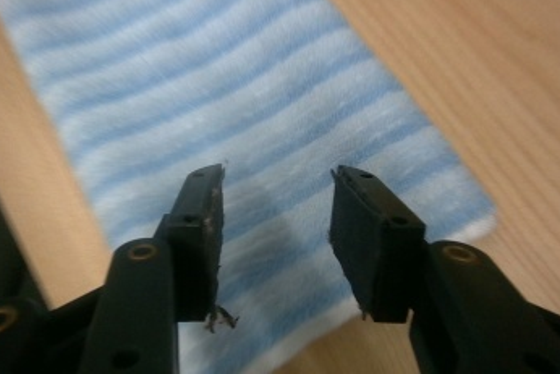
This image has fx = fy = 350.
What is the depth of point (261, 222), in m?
0.15
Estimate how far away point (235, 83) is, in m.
0.17
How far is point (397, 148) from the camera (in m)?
0.16
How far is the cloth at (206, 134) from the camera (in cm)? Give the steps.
Real size ≈ 15.1 cm
Opposite edges: (89, 201), (365, 44)
Size in pixels = sqrt((365 - 89)^2 + (201 - 44)^2) = 318 px
Distance from the camera = focal length * real size / size in pixels = 350 * 15.1 / 318 = 16.6 cm
